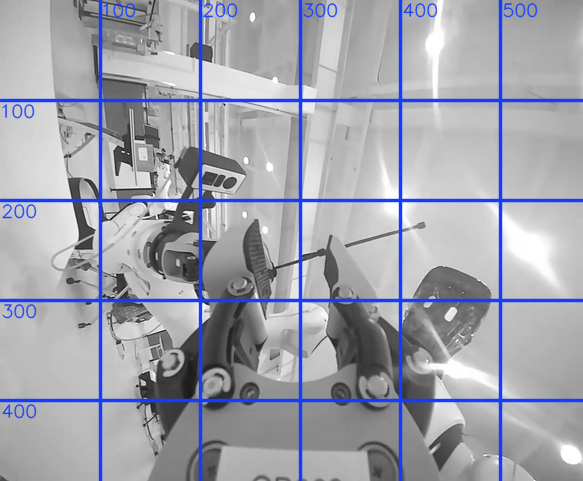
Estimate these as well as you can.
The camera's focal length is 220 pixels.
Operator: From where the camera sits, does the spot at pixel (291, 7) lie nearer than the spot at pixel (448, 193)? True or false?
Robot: false
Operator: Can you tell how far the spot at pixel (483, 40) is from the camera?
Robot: 199 cm
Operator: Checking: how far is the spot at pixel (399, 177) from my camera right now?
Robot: 306 cm
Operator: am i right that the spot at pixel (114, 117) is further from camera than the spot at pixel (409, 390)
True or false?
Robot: true
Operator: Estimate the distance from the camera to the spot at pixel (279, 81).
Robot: 404 cm
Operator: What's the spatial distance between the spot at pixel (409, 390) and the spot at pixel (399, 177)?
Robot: 346 cm
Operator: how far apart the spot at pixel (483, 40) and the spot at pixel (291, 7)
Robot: 317 cm
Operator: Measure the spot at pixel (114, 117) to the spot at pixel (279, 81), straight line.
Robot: 290 cm
